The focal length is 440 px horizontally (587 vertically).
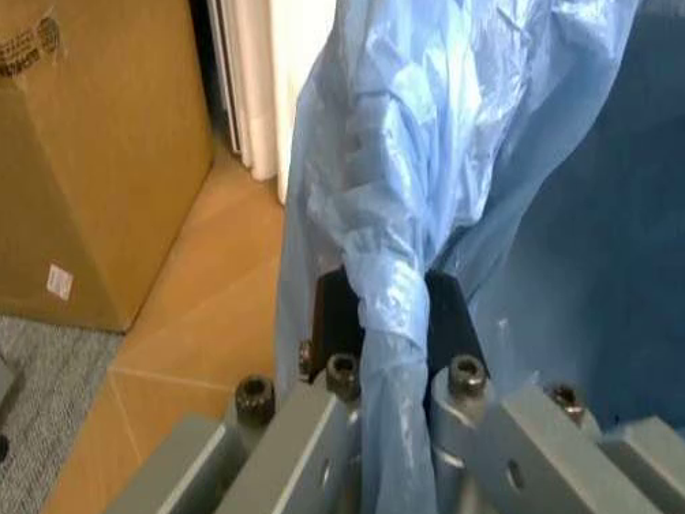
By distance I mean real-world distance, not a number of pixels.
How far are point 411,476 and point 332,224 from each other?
49mm

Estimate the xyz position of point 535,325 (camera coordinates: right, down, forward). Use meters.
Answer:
(0.111, 0.029, 0.253)

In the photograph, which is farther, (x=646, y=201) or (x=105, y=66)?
(x=105, y=66)

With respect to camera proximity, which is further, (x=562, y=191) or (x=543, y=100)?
(x=562, y=191)

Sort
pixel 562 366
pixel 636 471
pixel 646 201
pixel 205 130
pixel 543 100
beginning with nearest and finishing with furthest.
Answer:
pixel 636 471
pixel 543 100
pixel 646 201
pixel 562 366
pixel 205 130

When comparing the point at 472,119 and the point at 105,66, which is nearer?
the point at 472,119

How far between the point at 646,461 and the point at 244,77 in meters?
0.712

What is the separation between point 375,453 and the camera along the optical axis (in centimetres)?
8.8

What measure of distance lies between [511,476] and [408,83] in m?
0.066

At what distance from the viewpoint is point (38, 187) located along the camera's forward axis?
0.481 metres

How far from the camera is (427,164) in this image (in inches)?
4.25

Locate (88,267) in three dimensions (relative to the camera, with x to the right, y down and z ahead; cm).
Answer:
(-31.6, 1.0, 54.8)

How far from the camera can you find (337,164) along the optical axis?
0.396 feet

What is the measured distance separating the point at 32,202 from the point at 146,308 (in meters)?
0.197

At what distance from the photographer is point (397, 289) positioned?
9.5 cm

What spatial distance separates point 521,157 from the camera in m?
0.168

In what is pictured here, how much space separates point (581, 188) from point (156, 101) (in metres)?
0.586

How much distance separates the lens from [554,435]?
7.1cm

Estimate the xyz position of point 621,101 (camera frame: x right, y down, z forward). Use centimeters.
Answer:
(12.6, -5.2, 19.8)

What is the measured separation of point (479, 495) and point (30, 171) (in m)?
0.534

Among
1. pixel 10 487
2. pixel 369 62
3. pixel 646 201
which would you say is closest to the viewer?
pixel 369 62

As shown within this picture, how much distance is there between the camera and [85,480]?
514 mm

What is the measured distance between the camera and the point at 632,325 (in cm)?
23.6
